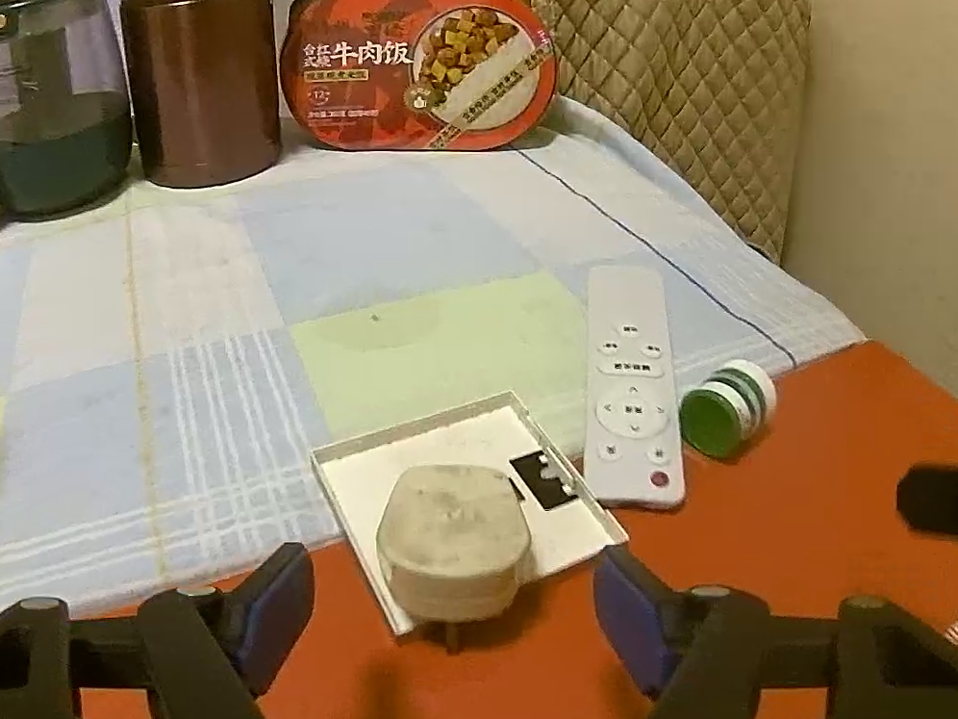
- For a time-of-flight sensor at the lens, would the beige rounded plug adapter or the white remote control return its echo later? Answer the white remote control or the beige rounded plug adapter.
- the white remote control
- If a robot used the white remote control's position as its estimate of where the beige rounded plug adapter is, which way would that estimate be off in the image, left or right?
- right
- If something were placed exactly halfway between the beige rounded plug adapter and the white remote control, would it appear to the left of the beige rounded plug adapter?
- no
